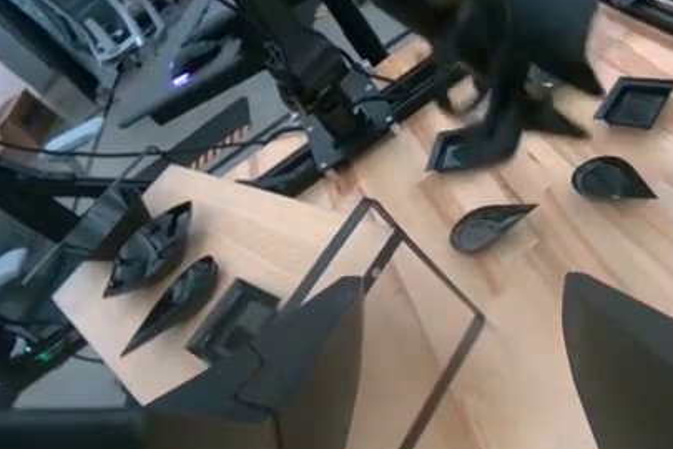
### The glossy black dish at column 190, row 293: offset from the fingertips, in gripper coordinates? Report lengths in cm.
It's 18.9 cm to the left, 15.8 cm down and 27.6 cm forward in the gripper's frame.

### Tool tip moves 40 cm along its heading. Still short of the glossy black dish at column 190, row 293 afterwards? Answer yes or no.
No.

